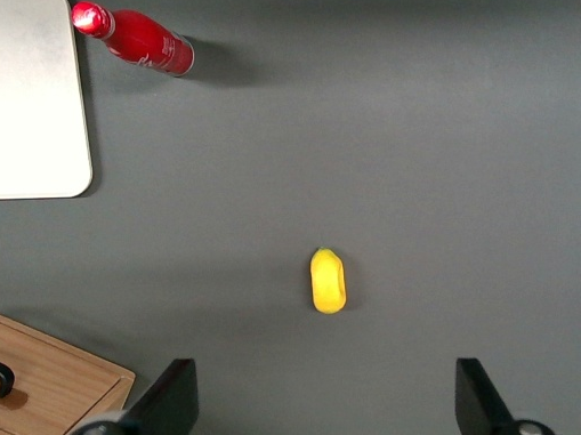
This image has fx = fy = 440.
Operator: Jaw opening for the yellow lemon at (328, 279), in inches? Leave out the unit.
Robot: 1.7
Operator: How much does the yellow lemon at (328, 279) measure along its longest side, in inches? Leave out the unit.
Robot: 3.5
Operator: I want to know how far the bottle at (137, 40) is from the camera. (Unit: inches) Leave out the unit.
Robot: 16.6
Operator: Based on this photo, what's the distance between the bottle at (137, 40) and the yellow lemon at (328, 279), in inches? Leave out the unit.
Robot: 13.2
